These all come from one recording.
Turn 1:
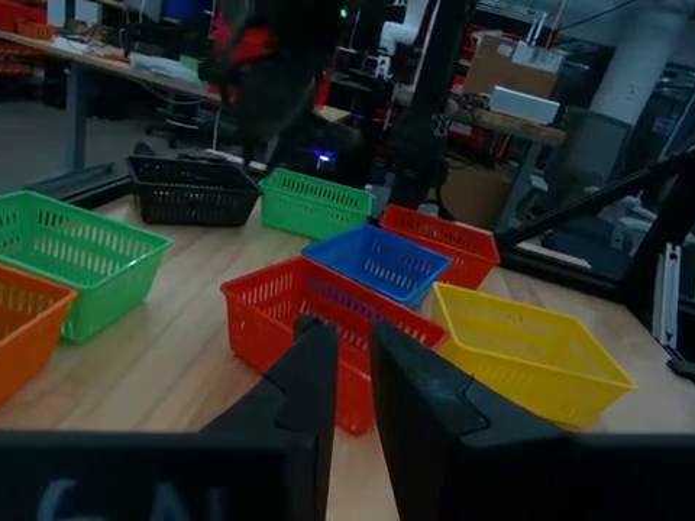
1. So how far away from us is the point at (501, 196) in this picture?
About 261.8 cm
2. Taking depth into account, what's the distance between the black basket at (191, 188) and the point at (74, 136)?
About 279.2 cm
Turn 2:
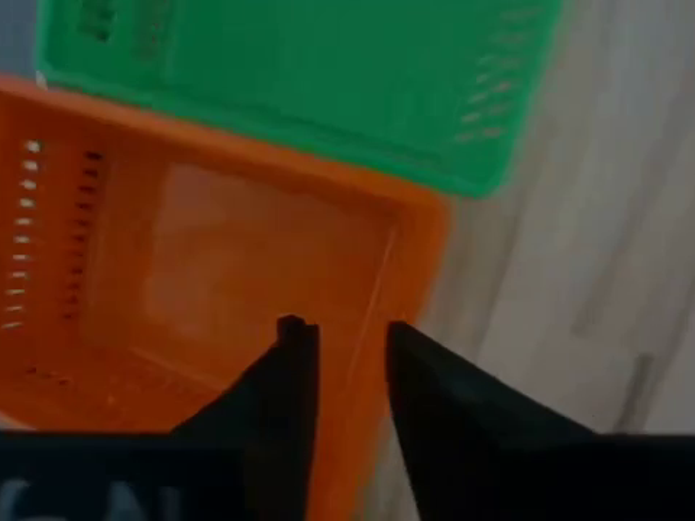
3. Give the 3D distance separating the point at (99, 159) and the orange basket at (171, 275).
About 5.5 cm
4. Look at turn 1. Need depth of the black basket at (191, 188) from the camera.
About 56.7 cm
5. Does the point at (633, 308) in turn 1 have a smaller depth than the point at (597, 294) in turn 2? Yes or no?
No
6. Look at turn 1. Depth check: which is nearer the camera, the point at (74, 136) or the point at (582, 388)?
The point at (582, 388)
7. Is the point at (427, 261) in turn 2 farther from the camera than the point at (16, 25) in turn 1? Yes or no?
No
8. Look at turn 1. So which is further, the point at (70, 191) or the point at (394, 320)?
The point at (70, 191)
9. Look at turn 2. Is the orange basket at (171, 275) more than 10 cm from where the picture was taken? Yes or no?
Yes
